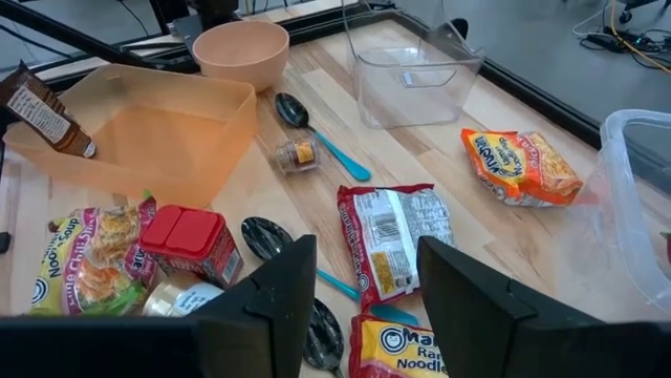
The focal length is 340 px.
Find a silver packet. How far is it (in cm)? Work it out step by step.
Location: (388, 236)
Opposite edges: (387, 187), (413, 291)
Size in pixels = sqrt((413 - 387)**2 + (291 - 187)**2) = 107 px
Real size ~ 11.1 cm
Depth = focal length * real size / size in pixels = 340 * 11.1 / 107 = 35.3 cm
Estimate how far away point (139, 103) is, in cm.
54.9
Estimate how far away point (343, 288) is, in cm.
33.9
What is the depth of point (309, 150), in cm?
42.3
